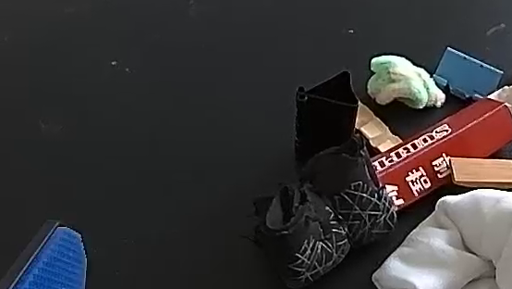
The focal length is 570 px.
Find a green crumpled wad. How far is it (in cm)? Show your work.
Location: (400, 82)
Edge pixels: (369, 77), (439, 86)
Size in the image = sqrt((439 - 369)^2 + (86 - 77)^2) = 71 px
True size ≈ 3.4 cm
Depth = focal length * true size / size in the image = 570 * 3.4 / 71 = 27.3 cm
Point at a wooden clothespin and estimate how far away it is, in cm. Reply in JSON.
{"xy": [508, 175], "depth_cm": 23.5}
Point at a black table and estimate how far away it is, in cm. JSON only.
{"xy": [128, 19], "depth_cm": 31.0}
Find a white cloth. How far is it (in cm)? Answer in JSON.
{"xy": [470, 260], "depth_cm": 19.1}
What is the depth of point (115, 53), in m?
0.29
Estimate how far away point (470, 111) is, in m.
0.26
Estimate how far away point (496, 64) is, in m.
0.30
